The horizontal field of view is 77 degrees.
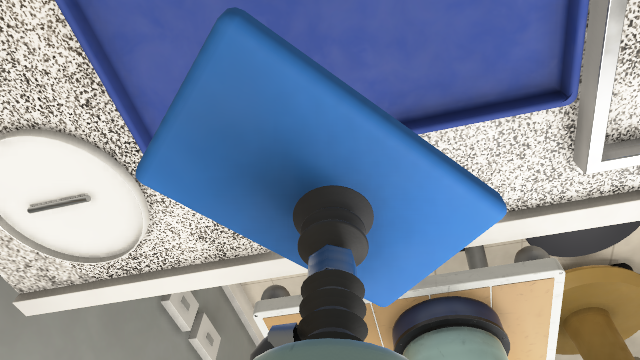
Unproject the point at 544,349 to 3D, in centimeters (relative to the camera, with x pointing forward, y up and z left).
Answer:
(67.0, -28.1, -37.2)

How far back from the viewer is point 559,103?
45.5 cm

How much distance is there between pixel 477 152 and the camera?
1.755ft

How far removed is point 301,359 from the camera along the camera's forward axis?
6.6cm

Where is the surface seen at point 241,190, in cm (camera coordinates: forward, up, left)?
(11.9, -0.3, 2.3)

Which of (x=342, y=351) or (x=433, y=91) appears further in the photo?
(x=433, y=91)

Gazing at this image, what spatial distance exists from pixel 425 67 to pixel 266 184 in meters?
0.394

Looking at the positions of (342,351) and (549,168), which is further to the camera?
(549,168)

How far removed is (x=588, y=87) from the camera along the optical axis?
463mm

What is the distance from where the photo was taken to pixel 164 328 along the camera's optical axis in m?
1.428

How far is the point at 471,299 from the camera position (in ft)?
1.966

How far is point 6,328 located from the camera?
34.65 inches

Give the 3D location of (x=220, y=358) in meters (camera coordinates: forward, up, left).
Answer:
(1.781, -0.787, 0.439)

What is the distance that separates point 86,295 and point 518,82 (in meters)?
0.743

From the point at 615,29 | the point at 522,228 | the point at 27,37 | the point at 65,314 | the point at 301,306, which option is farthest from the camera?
the point at 65,314

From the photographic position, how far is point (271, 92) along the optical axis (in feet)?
0.333

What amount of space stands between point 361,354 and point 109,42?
1.633ft

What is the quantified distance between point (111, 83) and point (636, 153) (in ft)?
2.070

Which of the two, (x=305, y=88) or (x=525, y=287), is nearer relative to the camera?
(x=305, y=88)

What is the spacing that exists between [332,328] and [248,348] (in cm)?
220.3

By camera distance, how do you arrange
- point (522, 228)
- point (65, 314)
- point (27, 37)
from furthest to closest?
1. point (65, 314)
2. point (522, 228)
3. point (27, 37)

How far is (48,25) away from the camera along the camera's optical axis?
17.98 inches

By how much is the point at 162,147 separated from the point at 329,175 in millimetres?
47
